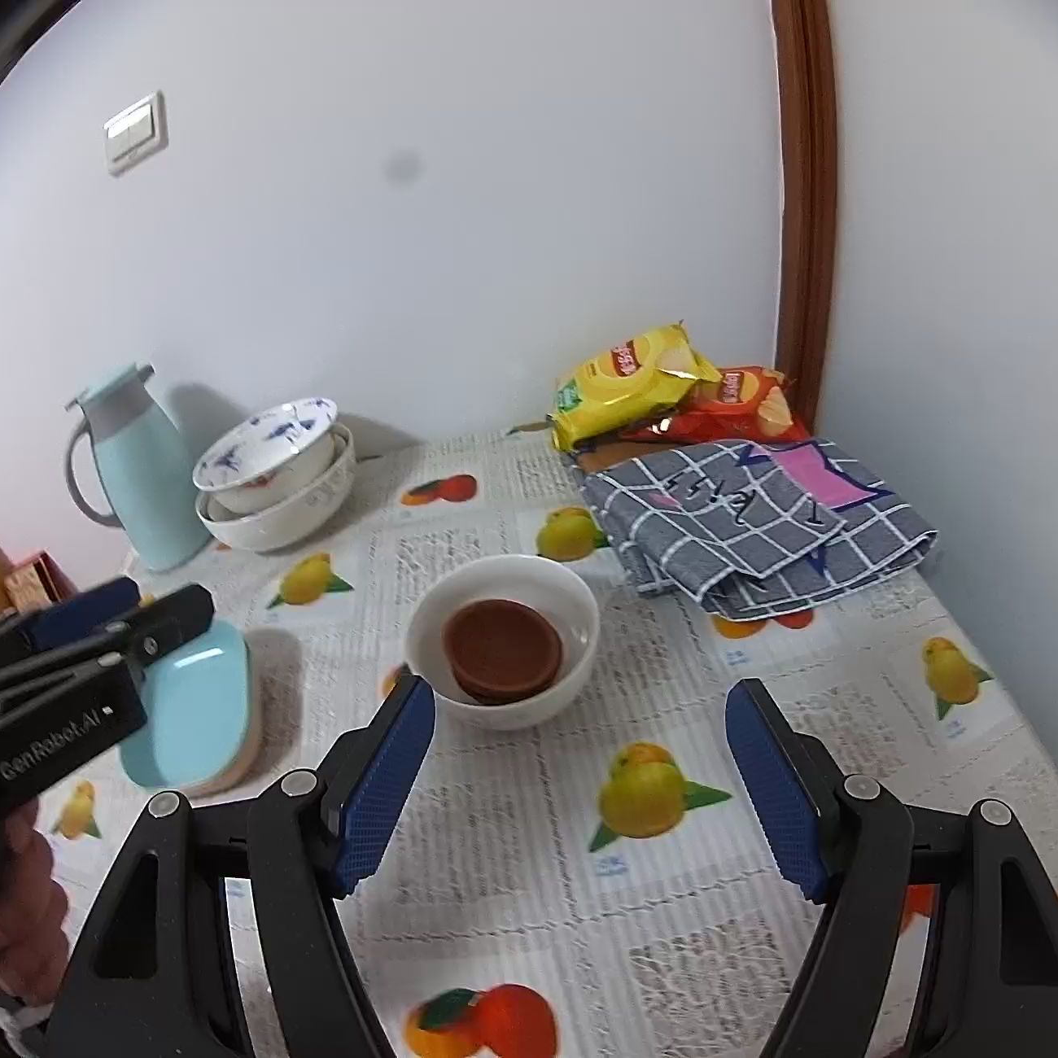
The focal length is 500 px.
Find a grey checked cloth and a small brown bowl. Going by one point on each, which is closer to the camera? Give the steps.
Grey checked cloth: at (762, 531), depth ≈ 38.9 cm
Small brown bowl: at (500, 648), depth ≈ 30.4 cm
Compare the depths: 30.4 < 38.9
Answer: small brown bowl
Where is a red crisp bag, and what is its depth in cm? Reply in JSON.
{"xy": [744, 405], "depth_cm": 48.8}
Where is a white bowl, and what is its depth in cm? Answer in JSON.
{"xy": [283, 523], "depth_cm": 41.5}
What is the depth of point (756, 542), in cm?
37.8
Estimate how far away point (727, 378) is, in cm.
52.3
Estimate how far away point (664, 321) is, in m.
0.592
